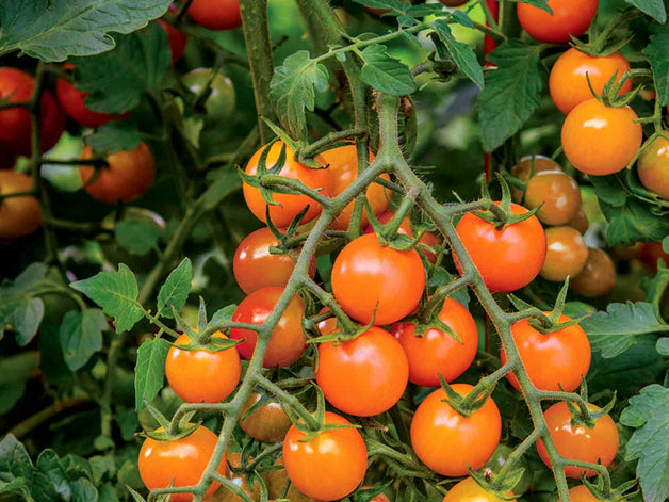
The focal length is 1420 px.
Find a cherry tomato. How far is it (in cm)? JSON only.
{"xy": [454, 433], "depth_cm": 45.7}
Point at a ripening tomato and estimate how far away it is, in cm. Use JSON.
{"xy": [377, 280], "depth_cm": 43.8}
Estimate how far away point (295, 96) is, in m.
0.467
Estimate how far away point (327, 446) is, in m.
0.444
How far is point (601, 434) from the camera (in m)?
0.478
